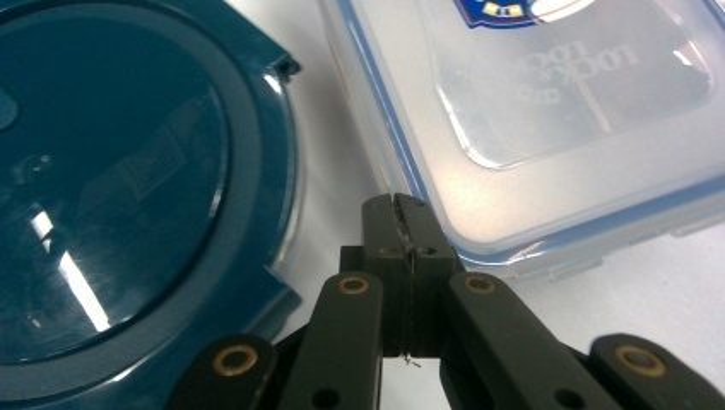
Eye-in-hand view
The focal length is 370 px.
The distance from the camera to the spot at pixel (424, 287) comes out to 7.7 centimeters.
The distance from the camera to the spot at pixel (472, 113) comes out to 18.6 centimeters.
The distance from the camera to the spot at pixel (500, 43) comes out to 19.5 centimeters.
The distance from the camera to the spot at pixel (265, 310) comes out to 9.9 centimeters.
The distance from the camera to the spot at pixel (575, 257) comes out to 16.7 centimeters.
